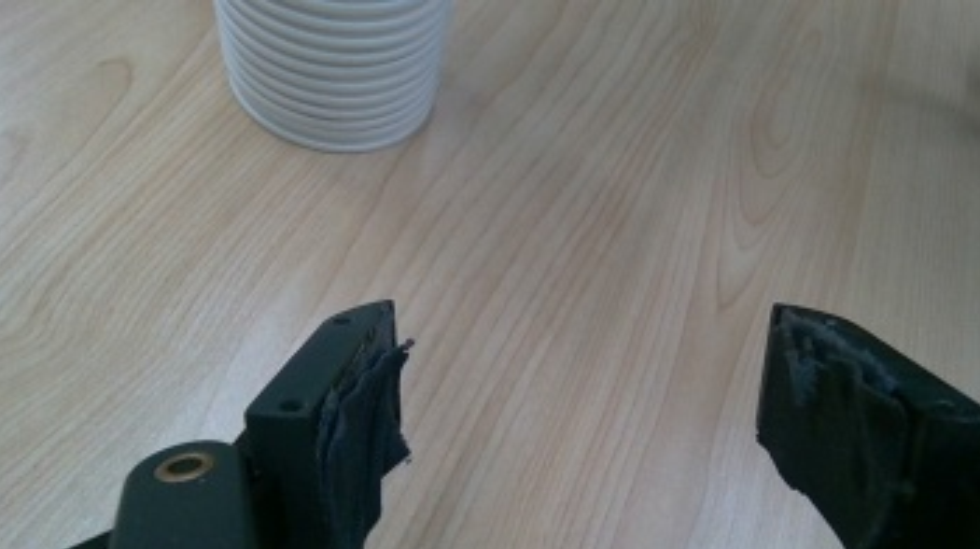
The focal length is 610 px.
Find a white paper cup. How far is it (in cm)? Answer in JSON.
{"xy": [334, 63], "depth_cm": 17.8}
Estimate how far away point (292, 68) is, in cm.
17.9
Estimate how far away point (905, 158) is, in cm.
29.1
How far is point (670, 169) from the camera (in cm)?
24.6
